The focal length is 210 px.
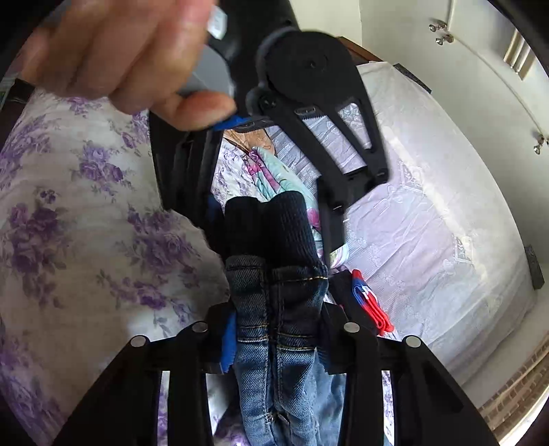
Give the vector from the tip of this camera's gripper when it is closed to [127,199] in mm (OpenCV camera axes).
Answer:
(-111, -62, 1)

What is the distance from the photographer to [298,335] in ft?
0.30

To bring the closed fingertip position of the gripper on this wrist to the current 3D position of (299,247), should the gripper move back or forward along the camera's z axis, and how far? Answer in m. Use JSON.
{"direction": "back", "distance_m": 0.032}

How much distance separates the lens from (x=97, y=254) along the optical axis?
0.09 meters

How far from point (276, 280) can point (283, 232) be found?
22 mm

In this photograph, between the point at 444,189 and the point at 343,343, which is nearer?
the point at 343,343

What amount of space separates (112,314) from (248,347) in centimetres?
7.3

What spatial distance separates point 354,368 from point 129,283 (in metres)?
0.12

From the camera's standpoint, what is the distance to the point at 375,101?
0.93 metres

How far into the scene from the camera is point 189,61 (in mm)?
44

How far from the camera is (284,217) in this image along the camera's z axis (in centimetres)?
9.9

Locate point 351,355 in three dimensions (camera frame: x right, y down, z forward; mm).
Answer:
(28, 44, 65)

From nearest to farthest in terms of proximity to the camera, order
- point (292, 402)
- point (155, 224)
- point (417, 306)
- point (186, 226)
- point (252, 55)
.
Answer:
point (252, 55) < point (292, 402) < point (155, 224) < point (186, 226) < point (417, 306)

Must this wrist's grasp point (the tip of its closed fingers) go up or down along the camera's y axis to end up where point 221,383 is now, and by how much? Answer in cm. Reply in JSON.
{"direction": "down", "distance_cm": 6.2}

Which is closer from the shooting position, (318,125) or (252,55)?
(252,55)

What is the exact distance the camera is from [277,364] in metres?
0.09

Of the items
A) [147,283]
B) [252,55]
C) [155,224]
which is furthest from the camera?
[155,224]

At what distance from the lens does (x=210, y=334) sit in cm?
7.7

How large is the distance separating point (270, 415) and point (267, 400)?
16mm

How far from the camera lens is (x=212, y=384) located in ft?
0.35

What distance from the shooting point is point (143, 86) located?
0.05 m

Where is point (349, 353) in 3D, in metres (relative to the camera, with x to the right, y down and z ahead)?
(0.028, 0.045, 0.067)

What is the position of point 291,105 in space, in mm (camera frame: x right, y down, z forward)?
(7, -55, 80)

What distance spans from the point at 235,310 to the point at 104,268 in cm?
7.8

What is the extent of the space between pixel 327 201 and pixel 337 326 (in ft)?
0.22

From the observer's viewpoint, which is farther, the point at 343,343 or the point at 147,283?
the point at 147,283

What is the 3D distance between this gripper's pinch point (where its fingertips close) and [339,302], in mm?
574
